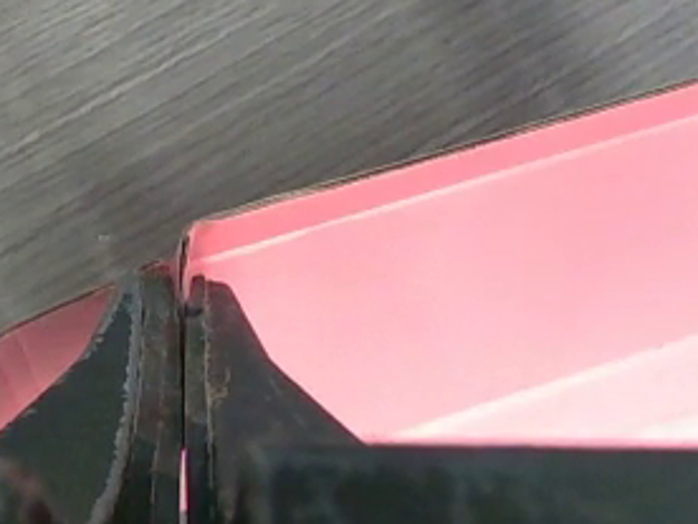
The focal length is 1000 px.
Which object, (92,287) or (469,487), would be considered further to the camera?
(92,287)

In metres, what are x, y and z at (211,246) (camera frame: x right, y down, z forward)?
(-0.020, -0.002, 0.143)

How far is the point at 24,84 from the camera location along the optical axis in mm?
235

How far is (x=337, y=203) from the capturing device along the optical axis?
0.148m

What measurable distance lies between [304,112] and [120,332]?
146mm

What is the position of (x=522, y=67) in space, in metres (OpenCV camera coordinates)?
(0.045, -0.052, 0.269)

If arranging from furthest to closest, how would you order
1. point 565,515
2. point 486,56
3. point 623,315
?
point 486,56 → point 623,315 → point 565,515

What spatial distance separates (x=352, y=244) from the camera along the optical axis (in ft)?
0.512

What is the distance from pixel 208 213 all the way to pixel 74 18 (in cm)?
5.9

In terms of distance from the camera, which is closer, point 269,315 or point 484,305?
point 269,315

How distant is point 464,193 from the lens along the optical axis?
0.520 ft

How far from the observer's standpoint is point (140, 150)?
242 millimetres

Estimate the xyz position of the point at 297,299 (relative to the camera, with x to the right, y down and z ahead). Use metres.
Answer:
(-0.009, 0.006, 0.161)

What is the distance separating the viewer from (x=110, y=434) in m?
0.087

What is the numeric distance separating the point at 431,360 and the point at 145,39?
0.110 m

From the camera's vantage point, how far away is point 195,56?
0.246m

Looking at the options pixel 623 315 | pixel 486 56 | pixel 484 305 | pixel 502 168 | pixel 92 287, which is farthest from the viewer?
pixel 486 56

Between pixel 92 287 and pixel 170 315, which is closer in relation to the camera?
pixel 170 315

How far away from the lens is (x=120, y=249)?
0.789ft

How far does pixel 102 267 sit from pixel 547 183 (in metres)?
0.118

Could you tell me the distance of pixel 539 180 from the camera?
16.5 cm

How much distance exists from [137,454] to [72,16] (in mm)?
181

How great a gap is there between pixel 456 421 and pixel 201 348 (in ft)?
0.395
